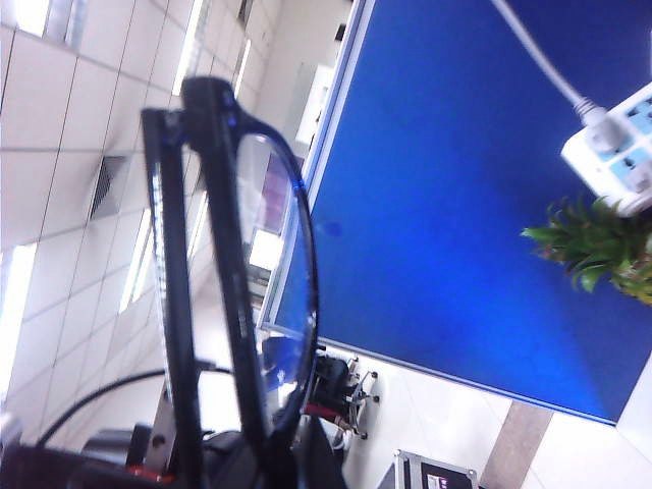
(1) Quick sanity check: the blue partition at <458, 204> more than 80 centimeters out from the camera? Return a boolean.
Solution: false
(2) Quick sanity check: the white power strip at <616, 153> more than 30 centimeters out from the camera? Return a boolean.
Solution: true
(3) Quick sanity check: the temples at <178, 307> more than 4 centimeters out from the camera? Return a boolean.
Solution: true
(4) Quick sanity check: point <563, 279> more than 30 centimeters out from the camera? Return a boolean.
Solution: true
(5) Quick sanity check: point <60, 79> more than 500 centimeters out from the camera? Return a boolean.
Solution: false
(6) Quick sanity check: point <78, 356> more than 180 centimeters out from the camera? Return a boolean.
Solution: true
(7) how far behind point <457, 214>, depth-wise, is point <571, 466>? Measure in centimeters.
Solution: Looks like 127.9 centimeters.
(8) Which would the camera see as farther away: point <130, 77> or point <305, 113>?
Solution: I think point <305, 113>.
